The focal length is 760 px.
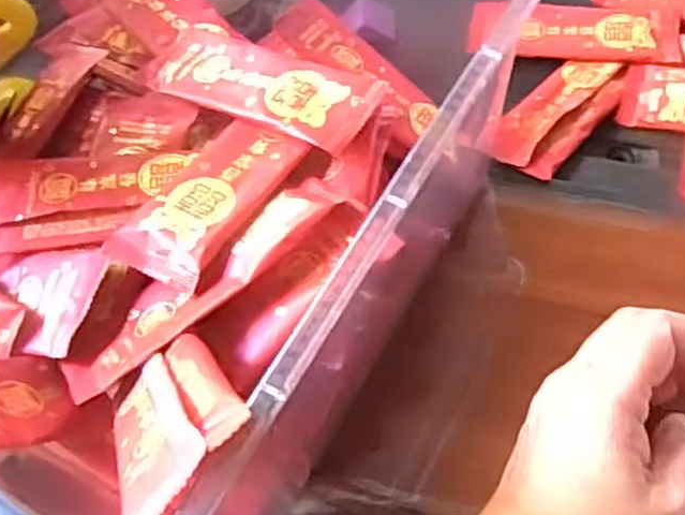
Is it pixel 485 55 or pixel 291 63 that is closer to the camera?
pixel 485 55

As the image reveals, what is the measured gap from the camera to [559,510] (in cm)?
29.0

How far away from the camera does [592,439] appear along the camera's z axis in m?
0.292

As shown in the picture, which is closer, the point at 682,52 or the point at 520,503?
the point at 520,503

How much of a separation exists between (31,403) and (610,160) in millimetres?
337

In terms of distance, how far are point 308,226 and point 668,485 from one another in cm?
17.7

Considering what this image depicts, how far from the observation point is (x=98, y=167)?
0.379m

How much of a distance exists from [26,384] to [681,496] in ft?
0.871

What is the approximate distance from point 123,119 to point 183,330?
140 millimetres

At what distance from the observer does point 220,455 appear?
233 mm

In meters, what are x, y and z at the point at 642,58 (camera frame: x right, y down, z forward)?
(0.195, -0.129, 0.474)

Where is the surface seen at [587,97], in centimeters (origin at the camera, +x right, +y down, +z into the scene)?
(15.4, -10.1, 46.2)

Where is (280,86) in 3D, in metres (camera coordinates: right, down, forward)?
(-0.030, -0.086, 0.380)

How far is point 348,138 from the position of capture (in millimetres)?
359

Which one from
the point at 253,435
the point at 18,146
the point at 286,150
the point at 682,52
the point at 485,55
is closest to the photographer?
the point at 253,435

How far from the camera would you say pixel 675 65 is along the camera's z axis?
468mm

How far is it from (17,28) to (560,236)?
0.356 m

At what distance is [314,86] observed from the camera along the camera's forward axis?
0.377 metres

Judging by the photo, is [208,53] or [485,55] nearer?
[485,55]

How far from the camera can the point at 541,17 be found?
0.504 m

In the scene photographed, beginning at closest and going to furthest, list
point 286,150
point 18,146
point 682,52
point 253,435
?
1. point 253,435
2. point 286,150
3. point 18,146
4. point 682,52

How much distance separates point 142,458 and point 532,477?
15.0cm

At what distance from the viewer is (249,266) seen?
33.1cm
